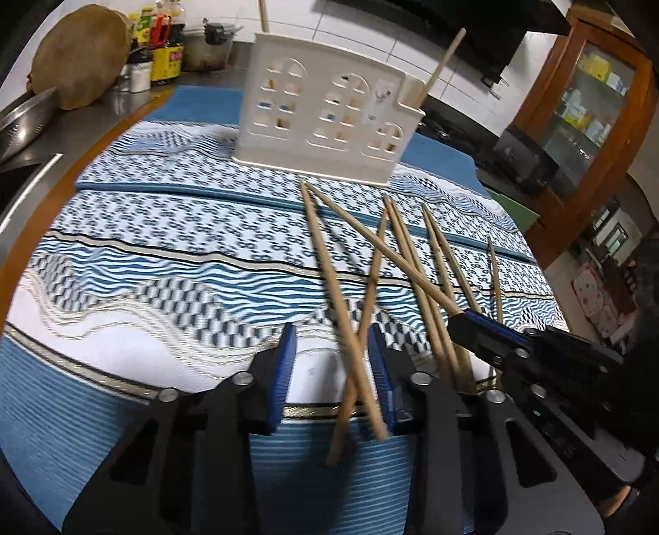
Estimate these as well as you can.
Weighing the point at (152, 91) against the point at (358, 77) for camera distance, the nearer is the point at (358, 77).
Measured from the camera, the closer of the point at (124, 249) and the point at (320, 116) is the point at (124, 249).
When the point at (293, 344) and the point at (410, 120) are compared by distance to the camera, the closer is the point at (293, 344).
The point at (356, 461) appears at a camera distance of 11.2 centimetres.
